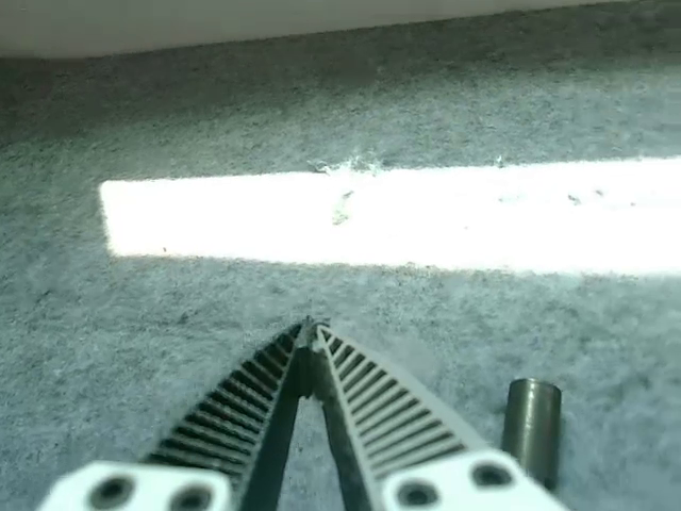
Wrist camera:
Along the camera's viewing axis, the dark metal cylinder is 15.9 centimeters out.
